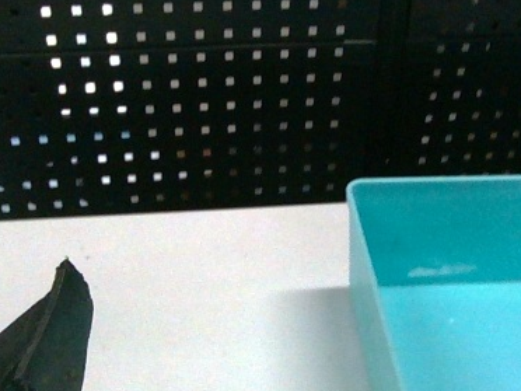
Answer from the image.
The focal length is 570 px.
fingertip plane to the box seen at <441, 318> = 0.232 m
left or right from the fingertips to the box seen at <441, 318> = right
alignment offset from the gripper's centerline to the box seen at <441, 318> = 0.114 m to the right, 0.243 m down
